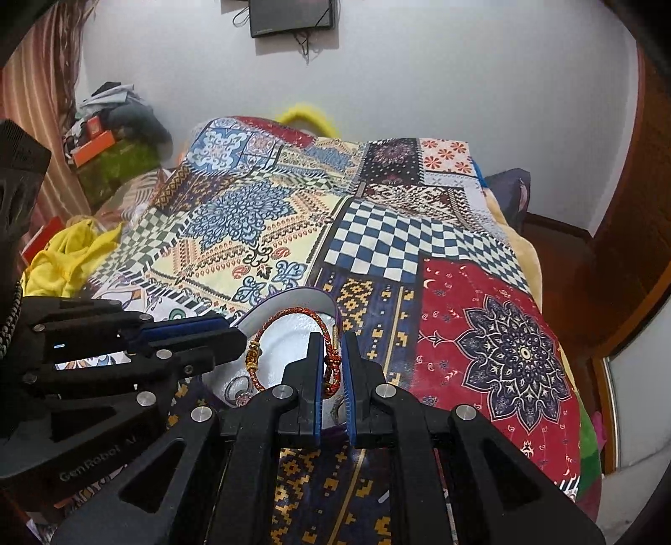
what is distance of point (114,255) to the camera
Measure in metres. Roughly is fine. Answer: around 0.34 m
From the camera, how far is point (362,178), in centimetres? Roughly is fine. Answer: around 54 cm
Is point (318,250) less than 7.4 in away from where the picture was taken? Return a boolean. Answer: false
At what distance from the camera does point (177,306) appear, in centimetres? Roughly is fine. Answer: around 20 cm
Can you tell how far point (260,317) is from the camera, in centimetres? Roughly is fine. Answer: around 17 cm
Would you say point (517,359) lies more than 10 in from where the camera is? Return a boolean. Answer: false
